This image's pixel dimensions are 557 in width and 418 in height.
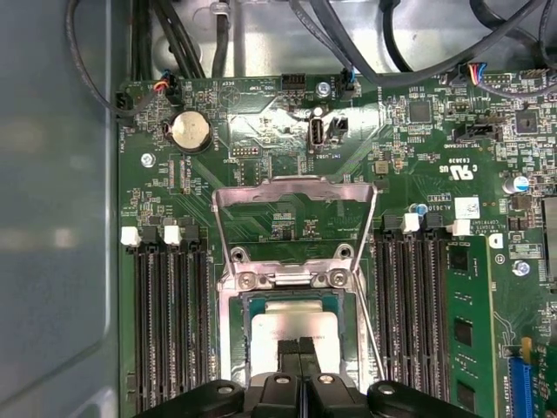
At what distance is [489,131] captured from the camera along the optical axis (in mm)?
176

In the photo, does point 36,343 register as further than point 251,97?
No

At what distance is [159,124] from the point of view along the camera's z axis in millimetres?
184

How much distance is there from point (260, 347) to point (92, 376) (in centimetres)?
7.8

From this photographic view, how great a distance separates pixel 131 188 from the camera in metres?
0.182

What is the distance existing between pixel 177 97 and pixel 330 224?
103 mm

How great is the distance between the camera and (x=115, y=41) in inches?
7.26

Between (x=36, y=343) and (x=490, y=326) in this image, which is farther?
(x=490, y=326)

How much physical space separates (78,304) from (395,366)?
15.3cm

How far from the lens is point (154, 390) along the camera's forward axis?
0.174 metres

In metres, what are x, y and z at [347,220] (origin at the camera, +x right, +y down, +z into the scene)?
(0.037, 0.004, 0.181)

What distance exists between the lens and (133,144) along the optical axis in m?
0.184

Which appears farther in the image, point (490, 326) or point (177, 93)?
point (177, 93)

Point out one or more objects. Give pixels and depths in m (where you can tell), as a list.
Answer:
- small white sticker (467, 208): 0.182 m
- cpu cover (296, 185)

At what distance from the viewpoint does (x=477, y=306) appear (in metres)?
0.153

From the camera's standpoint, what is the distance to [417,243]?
0.576 ft

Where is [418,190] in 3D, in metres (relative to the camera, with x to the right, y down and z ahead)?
(0.075, -0.012, 0.183)

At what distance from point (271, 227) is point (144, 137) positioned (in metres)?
0.084
